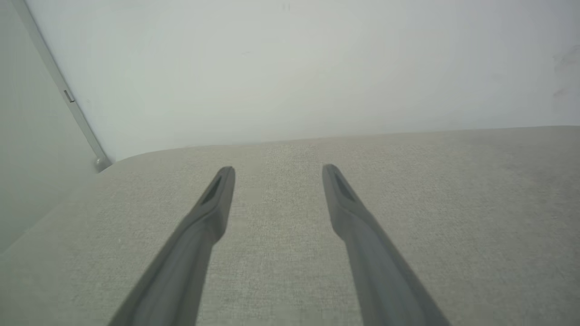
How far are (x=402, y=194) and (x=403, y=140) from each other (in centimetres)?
17.5

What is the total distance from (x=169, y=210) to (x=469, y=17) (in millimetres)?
750

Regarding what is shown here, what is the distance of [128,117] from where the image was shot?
2.281ft

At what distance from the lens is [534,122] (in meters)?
0.623

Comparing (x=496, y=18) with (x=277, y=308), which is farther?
(x=496, y=18)

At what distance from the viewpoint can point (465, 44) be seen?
0.536 metres

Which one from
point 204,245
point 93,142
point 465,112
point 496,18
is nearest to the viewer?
point 204,245

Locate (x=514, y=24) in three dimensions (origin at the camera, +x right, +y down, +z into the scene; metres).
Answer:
(0.551, -0.323, 0.504)

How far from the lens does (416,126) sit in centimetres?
65.4

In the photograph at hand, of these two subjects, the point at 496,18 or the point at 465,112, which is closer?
the point at 496,18

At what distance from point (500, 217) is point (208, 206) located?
313 millimetres

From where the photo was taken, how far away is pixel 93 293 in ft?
0.671

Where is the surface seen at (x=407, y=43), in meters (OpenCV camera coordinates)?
(0.294, -0.283, 0.544)

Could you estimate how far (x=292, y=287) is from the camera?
19.7cm

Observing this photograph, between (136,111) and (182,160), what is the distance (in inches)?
15.86

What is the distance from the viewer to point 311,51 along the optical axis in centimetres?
56.7

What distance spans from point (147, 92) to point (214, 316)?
671mm

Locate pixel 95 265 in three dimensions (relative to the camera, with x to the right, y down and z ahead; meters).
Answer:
(-0.214, 0.120, 0.232)

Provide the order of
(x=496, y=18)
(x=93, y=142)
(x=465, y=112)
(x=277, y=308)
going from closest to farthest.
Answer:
(x=277, y=308) < (x=496, y=18) < (x=465, y=112) < (x=93, y=142)

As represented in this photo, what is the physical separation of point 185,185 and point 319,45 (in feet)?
1.506

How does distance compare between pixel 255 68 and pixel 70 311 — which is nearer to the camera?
pixel 70 311

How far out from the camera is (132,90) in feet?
2.122

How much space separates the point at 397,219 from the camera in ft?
0.817
